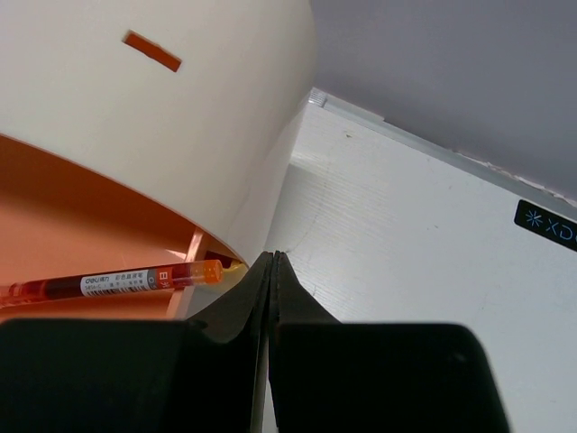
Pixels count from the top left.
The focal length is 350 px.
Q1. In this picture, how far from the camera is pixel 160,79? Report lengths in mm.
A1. 139 mm.

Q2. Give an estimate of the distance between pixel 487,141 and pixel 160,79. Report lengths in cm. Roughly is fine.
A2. 39 cm.

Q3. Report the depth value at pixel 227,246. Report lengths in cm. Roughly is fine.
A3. 16 cm.

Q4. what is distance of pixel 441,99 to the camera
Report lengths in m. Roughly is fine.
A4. 0.38 m.

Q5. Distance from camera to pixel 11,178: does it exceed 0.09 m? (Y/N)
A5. Y.

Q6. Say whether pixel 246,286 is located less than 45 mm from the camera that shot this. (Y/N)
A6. N.

